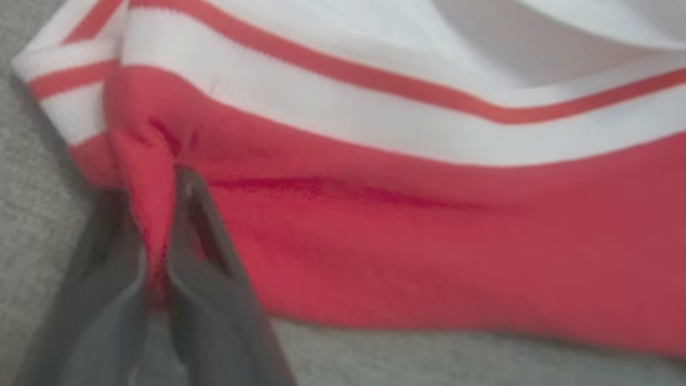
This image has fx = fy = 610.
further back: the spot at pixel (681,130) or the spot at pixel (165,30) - The spot at pixel (681,130)
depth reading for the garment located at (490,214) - 13.0 cm
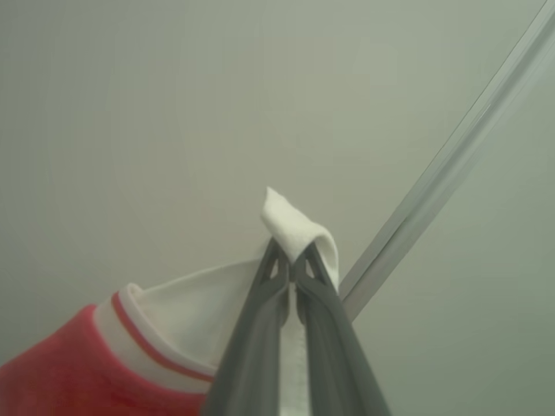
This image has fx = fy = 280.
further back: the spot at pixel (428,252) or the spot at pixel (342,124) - The spot at pixel (428,252)
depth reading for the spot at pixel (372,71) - 37.0 cm
